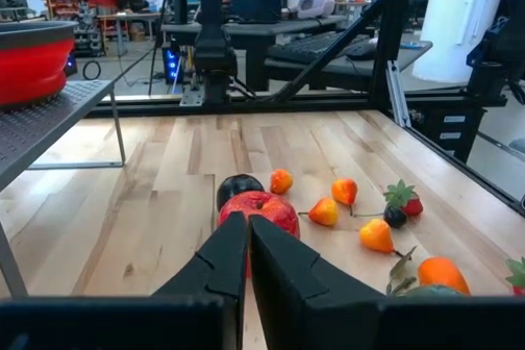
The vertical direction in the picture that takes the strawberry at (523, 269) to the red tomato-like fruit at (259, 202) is up.
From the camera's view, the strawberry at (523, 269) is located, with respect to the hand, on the right.
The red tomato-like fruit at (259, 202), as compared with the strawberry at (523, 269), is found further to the left in the image.
